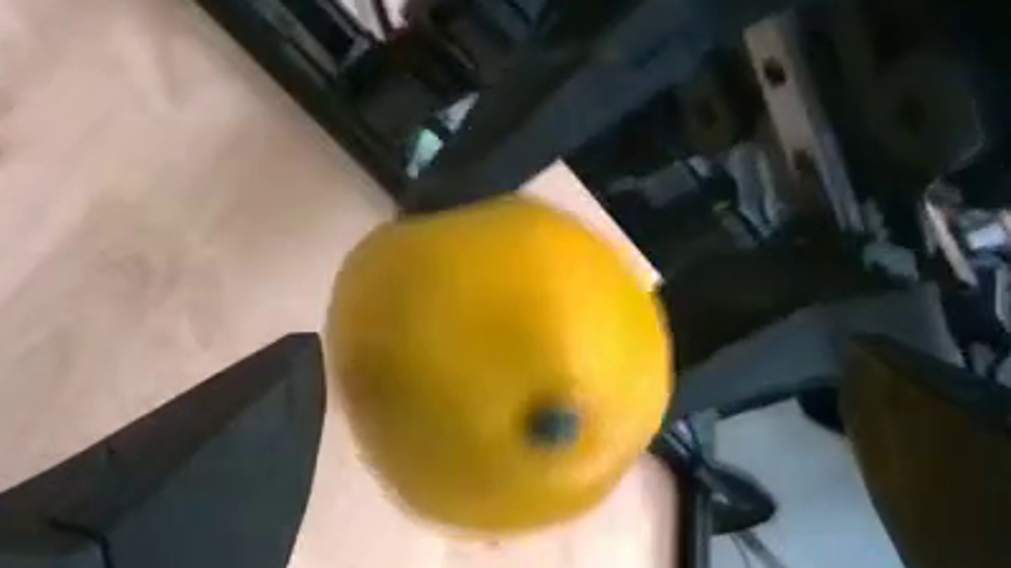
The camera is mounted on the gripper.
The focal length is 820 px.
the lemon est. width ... 46 mm.
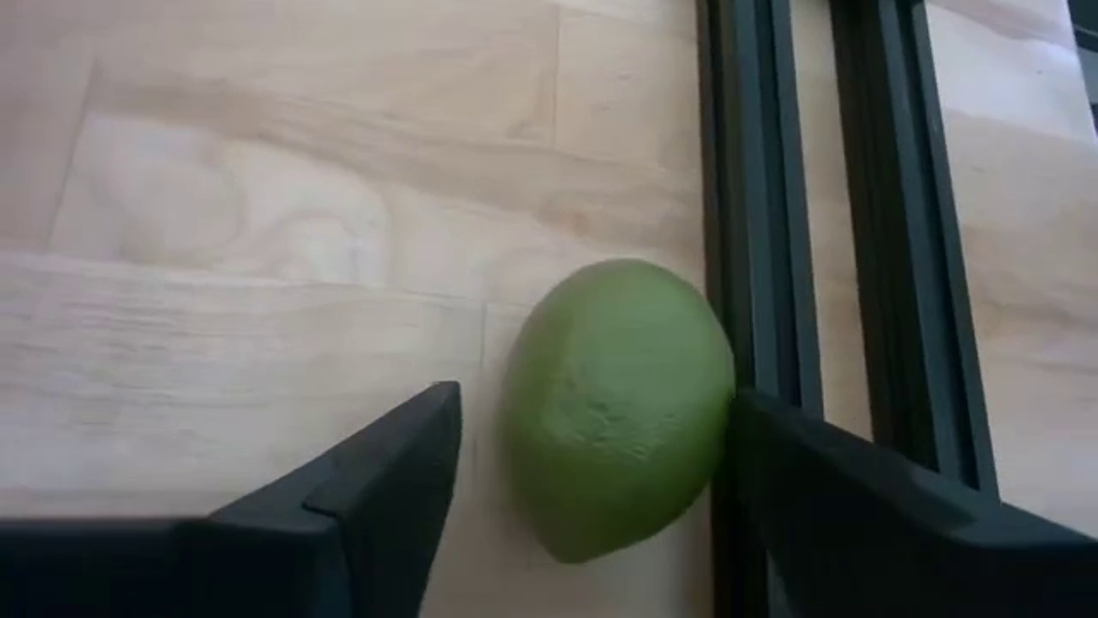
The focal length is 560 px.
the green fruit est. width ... 49 mm.
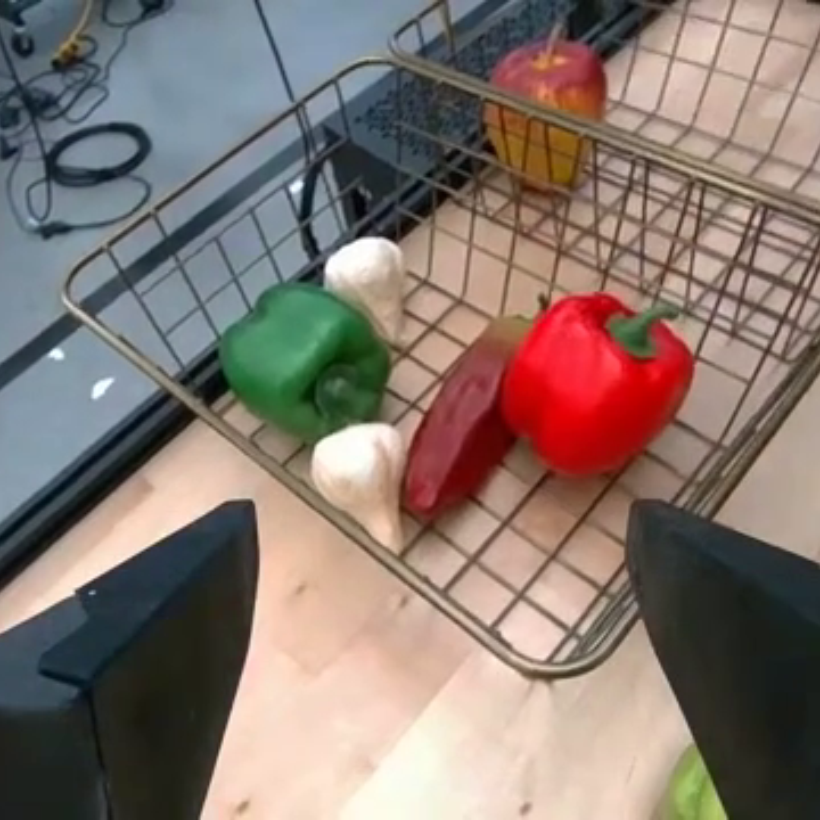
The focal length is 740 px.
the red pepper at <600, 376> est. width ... 74 mm.
